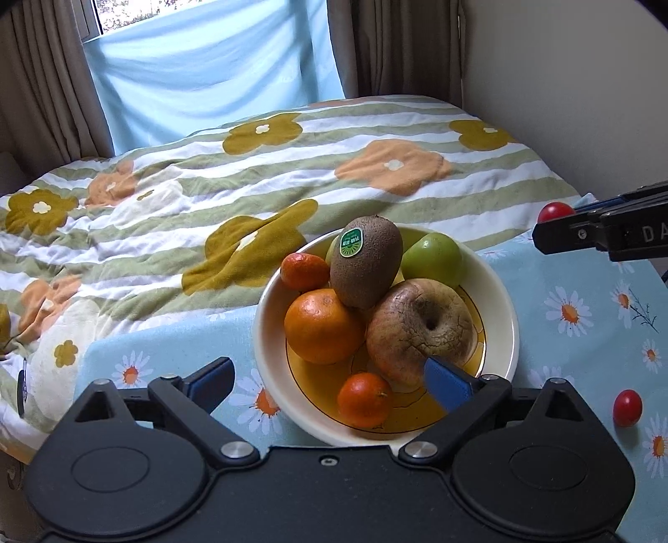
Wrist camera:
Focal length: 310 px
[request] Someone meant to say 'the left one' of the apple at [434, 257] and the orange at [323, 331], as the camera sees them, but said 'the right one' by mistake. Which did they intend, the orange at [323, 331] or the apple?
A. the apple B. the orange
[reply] B
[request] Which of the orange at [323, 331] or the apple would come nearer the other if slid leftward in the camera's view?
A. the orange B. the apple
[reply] B
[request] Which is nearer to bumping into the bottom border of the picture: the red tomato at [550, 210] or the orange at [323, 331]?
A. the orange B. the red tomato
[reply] A
